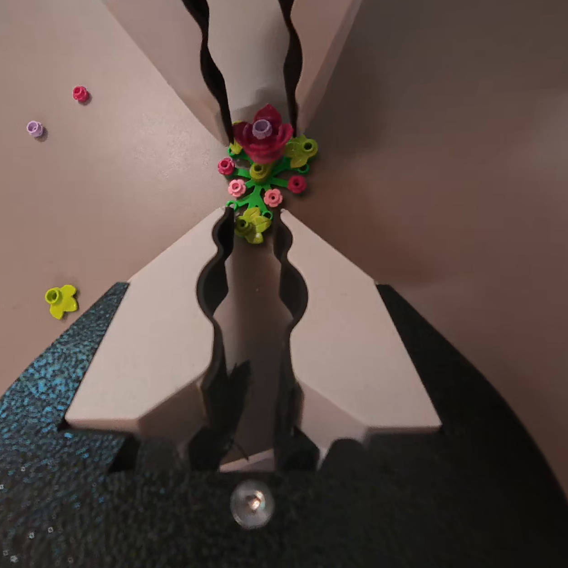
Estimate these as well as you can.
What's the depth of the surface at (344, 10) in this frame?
95 mm

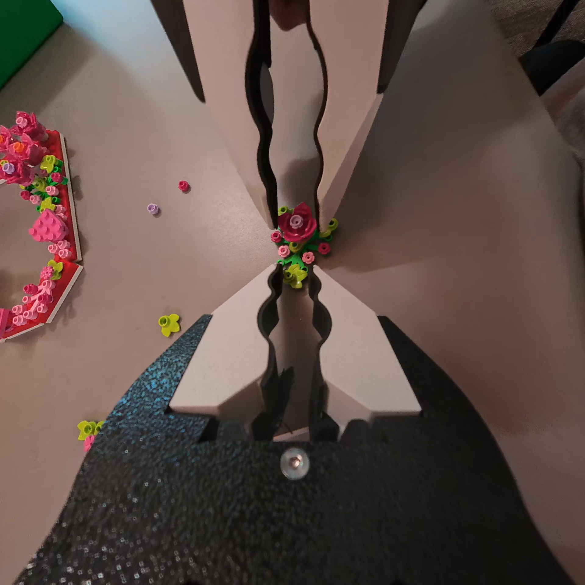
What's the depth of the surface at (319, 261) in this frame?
156 mm

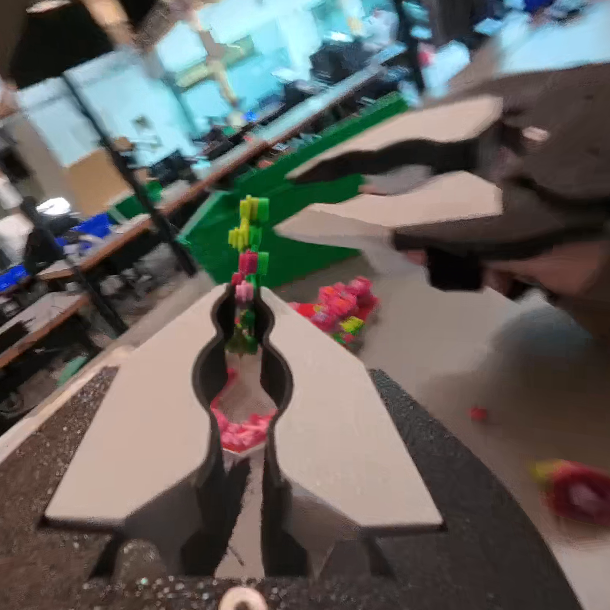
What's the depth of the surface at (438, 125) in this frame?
212 mm

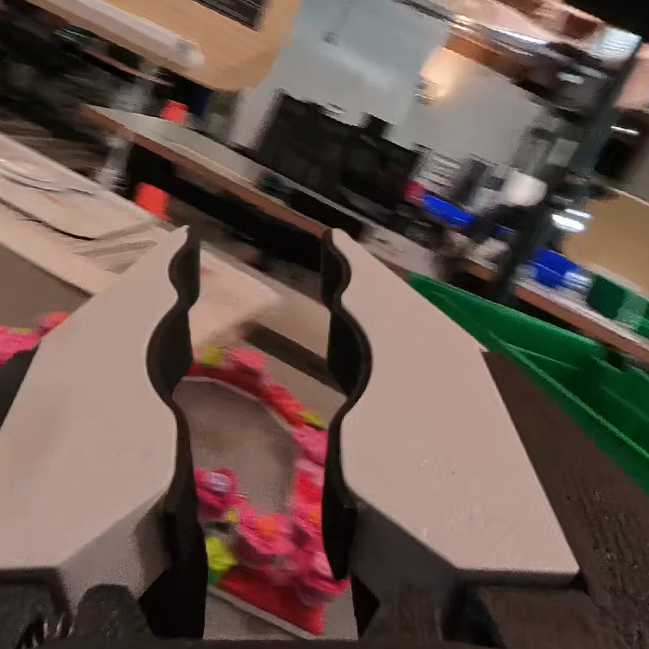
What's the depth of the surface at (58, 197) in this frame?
483 mm

